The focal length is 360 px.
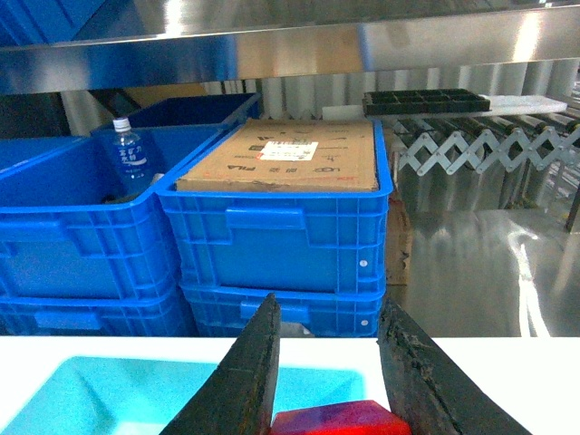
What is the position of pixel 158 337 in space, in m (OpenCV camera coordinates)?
(-0.207, 0.169, 0.549)

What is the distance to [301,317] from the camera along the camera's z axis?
54.8cm

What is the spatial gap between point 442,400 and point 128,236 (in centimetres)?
50.4

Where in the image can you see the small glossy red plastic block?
(332, 422)

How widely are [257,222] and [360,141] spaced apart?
0.308 m

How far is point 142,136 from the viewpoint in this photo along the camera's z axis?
0.829 meters

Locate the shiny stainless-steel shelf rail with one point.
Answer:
[290,44]

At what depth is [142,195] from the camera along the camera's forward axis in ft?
1.655

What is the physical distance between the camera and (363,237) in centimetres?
49.2

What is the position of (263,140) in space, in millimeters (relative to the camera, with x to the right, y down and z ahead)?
(-64, -172, 728)

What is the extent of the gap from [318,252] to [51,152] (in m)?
0.615

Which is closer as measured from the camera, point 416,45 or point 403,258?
point 416,45

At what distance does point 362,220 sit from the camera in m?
0.478

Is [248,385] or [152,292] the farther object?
[152,292]

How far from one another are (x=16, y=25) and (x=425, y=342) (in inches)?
35.51

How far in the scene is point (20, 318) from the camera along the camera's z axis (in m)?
0.583

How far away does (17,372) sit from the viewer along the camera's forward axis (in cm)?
50.7

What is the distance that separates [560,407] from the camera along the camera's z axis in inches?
16.56
